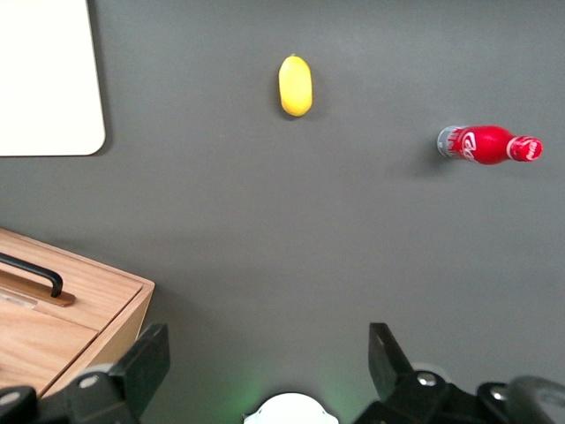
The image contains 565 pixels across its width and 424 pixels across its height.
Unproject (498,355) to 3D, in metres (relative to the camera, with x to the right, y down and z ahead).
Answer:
(0.407, 0.275, 0.648)

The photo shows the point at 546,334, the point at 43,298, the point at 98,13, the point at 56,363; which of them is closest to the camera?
the point at 56,363

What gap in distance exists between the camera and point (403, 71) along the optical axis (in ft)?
1.685

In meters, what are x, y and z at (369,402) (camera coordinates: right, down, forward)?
(0.164, 0.376, 0.667)

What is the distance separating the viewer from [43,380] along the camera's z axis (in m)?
0.344

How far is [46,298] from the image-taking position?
44.0 cm

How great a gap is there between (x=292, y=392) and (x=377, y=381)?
1.992ft

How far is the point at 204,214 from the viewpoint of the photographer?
1.845 ft

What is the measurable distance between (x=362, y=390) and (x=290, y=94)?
0.565 meters

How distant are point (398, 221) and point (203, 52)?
408mm

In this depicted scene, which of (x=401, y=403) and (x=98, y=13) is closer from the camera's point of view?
(x=401, y=403)

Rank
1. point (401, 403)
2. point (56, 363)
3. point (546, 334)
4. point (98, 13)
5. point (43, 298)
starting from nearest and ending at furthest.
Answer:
point (401, 403) → point (56, 363) → point (43, 298) → point (98, 13) → point (546, 334)

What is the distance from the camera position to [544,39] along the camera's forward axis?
507 millimetres

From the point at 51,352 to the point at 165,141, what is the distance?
1.042ft

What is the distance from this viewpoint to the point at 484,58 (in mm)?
512

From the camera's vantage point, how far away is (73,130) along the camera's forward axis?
1.717 ft

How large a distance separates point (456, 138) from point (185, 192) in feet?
1.370

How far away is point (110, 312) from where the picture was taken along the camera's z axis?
0.471 metres

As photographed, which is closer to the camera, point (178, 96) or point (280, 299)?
point (178, 96)

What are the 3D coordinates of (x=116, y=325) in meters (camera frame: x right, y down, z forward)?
(-0.229, 0.152, 0.455)

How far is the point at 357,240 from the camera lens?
58.2 centimetres

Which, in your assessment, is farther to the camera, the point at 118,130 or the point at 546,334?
the point at 546,334

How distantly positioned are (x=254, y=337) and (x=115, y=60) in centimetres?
51.2
